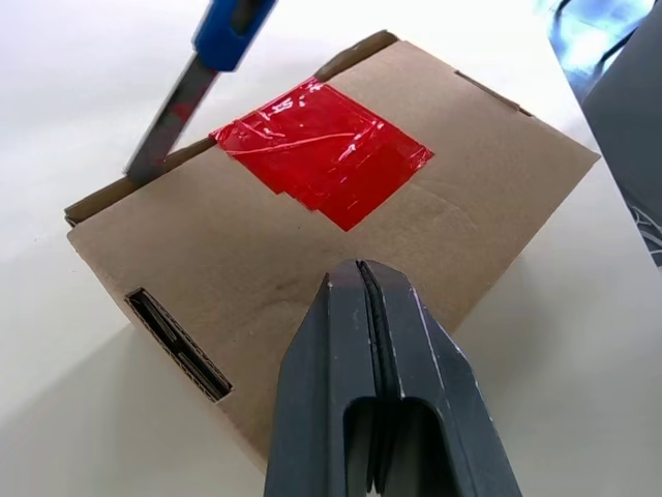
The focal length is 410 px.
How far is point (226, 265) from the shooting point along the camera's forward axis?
10.6cm

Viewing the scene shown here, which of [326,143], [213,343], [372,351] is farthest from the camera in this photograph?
[326,143]

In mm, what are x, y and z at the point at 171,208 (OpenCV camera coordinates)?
(-45, -12, 115)

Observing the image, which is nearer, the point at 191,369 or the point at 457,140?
the point at 191,369

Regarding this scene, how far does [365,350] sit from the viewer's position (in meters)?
0.061

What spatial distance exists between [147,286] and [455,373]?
0.077 m

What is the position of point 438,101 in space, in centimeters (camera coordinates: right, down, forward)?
(4.0, -5.5, 15.1)

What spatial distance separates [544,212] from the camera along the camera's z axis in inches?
5.09

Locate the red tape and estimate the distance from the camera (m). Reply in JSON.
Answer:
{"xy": [322, 150], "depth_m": 0.134}

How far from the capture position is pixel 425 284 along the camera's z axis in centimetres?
11.1

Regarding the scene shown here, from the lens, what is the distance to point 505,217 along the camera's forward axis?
0.125 metres

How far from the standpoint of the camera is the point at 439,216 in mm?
123

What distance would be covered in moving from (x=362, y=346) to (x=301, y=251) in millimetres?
53

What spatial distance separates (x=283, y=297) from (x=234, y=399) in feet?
0.088

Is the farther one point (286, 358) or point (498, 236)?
point (498, 236)

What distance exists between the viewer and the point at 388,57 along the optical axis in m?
0.165

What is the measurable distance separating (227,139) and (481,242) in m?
0.085

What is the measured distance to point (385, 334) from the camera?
0.214ft
